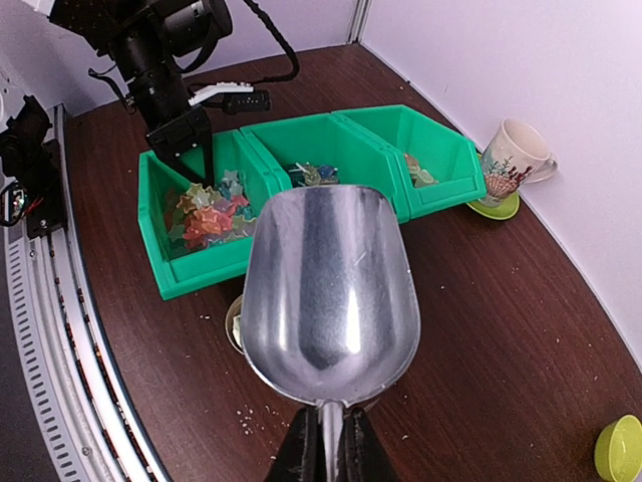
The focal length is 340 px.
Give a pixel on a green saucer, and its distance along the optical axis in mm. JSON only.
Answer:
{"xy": [491, 212], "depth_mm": 523}

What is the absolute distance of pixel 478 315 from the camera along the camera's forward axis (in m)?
0.437

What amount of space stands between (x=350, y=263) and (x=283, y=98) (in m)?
0.553

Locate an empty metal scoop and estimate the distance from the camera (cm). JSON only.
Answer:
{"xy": [330, 286], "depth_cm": 11.6}

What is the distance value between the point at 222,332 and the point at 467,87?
2.058 feet

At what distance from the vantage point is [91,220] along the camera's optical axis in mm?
405

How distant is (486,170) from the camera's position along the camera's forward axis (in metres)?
0.498

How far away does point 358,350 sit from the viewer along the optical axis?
0.101 meters

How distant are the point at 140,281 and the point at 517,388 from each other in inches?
20.37

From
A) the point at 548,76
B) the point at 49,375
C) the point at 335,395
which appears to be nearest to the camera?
the point at 335,395

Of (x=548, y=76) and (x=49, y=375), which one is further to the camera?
(x=548, y=76)

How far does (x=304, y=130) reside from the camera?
0.414m

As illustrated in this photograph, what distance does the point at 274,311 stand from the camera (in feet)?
0.350

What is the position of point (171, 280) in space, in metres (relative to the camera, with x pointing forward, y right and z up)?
(0.254, -0.125, -0.034)

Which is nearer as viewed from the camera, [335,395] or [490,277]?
[335,395]

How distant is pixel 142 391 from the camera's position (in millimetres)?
315

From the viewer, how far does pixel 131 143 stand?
48.5cm

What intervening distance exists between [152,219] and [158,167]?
0.394 feet

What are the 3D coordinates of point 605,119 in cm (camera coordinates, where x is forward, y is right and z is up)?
(39.2, 44.5, 18.9)
